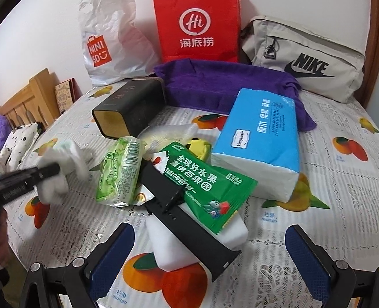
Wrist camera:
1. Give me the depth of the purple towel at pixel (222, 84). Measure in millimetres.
About 401 millimetres
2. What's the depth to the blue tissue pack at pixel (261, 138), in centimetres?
About 16.9 centimetres
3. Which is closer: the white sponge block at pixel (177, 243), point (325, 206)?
The white sponge block at pixel (177, 243)
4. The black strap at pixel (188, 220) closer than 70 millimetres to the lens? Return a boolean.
False
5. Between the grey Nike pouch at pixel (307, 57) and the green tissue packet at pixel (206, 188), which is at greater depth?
The grey Nike pouch
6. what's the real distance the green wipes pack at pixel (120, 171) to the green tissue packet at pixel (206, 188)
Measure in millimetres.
About 91 millimetres
